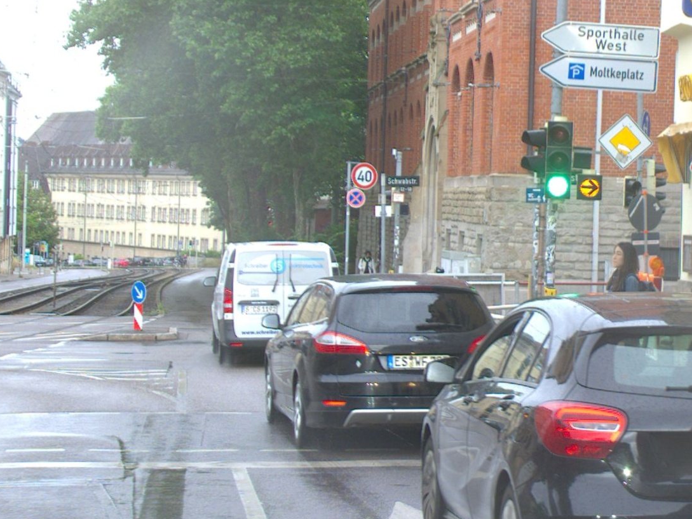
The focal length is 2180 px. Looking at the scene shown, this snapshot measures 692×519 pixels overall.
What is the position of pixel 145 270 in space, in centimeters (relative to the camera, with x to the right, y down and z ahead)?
(-378, 22, 4131)

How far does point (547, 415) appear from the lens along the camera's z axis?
8.73m

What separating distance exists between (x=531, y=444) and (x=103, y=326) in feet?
108

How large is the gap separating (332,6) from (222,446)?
5507 cm

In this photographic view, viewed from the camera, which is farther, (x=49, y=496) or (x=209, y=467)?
(x=209, y=467)

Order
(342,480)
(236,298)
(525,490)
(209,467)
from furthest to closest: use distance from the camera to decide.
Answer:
1. (236,298)
2. (209,467)
3. (342,480)
4. (525,490)

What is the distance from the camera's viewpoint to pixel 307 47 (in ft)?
235

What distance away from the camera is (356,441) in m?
17.7

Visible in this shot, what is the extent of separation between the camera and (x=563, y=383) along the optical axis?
8.79 meters

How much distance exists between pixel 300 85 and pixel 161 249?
34.4m

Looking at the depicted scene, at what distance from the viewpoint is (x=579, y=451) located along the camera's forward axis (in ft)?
28.6

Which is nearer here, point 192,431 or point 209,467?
point 209,467

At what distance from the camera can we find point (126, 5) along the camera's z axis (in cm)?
7719

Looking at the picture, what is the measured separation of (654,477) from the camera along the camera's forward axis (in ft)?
28.4

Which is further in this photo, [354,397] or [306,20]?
[306,20]

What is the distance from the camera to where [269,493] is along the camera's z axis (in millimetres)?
14864

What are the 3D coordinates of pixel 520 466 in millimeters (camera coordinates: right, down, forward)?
(702, 830, 8759)

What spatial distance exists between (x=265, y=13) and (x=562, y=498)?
6387 cm

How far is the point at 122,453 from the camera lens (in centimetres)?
1798

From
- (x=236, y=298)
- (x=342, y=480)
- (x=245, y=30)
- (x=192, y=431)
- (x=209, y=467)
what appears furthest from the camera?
(x=245, y=30)

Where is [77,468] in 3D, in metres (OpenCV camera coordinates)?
(-2.05, 1.59, 16.70)

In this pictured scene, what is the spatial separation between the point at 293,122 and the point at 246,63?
254cm

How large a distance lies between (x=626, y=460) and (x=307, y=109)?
6314cm
